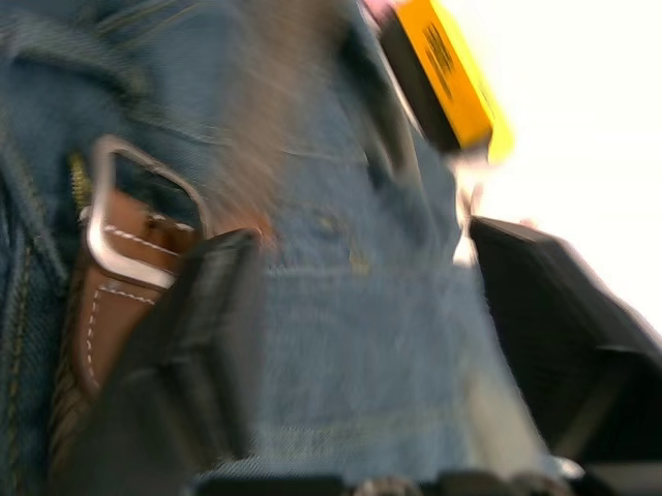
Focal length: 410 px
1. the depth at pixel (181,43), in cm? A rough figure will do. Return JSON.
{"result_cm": 20}
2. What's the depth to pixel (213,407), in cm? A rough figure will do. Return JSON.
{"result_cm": 7}
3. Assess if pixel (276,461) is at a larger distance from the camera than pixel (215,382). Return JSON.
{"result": true}
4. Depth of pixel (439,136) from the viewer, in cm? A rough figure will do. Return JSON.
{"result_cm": 50}
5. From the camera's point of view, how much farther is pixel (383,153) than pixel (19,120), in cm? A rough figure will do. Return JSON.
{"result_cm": 22}
